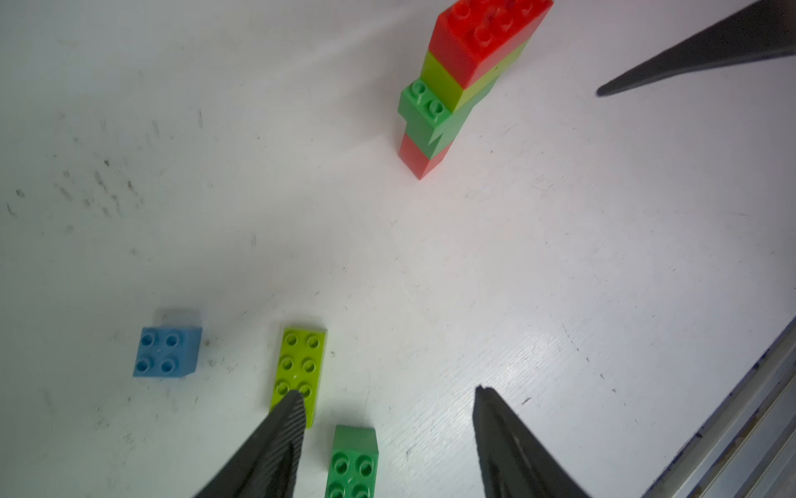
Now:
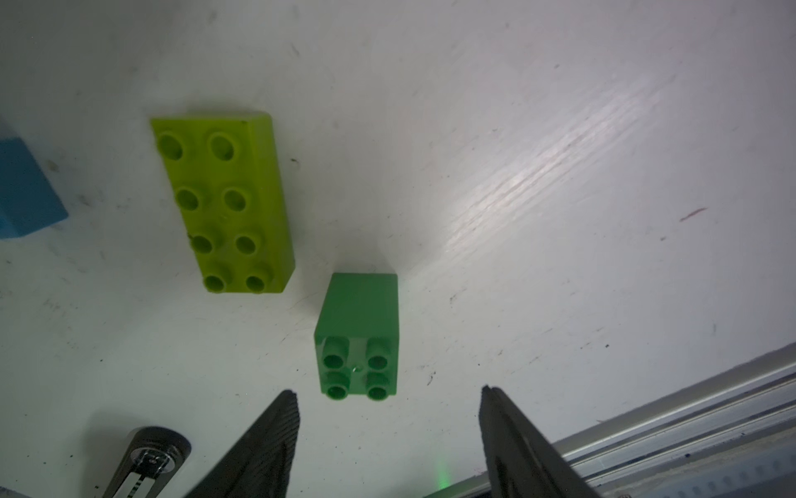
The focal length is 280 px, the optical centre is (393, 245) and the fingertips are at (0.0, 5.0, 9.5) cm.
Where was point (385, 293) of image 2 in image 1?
[369, 437]
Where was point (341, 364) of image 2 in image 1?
[343, 472]
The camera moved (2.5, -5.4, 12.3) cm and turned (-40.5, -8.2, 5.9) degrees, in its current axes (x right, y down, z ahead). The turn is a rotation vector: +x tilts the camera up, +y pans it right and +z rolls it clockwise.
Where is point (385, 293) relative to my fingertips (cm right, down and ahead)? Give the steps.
Match in image 1: (369, 437)
Lens distortion: small, but non-square pixels can throw off triangulation
Depth by eye: about 12.3 cm
Right of the camera = (x - centre x) * depth / focal length = (385 - 393) * 12.3 / 280 = -0.4 cm
Down from the camera = (y - centre y) * depth / focal length = (293 - 245) * 12.3 / 280 = 2.1 cm
From the fingertips = (right, down, depth) - fingertips = (-0.4, 2.1, 12.3) - (0.0, 5.0, 9.5) = (-0.4, -2.9, 2.8) cm
Is that point where the fingertips would close? no
